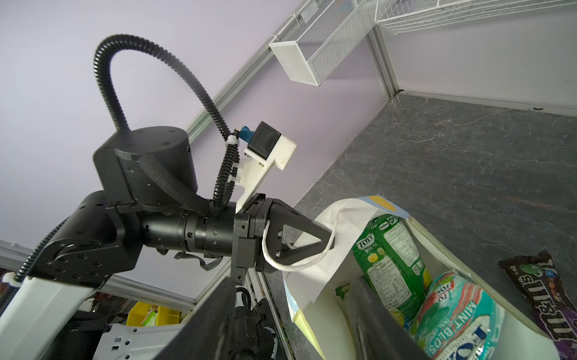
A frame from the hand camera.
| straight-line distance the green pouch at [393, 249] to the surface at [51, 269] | 36 cm |
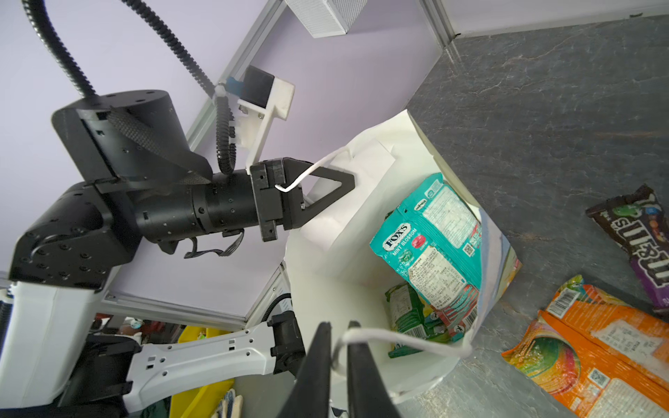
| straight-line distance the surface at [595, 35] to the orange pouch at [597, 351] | 47 cm |
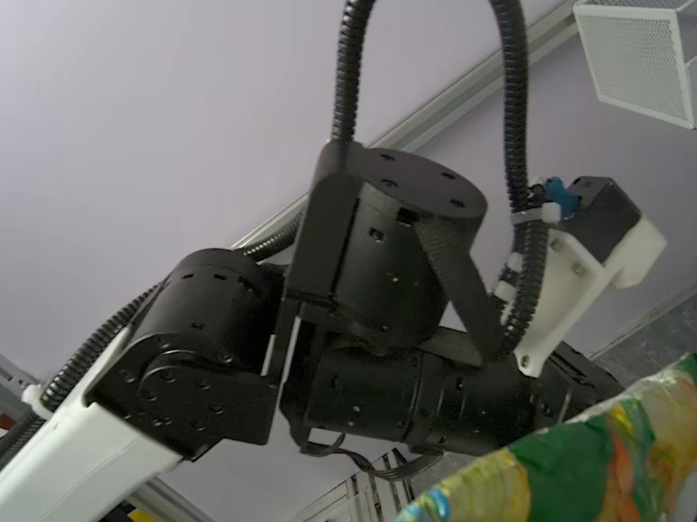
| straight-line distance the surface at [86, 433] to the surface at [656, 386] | 22 cm |
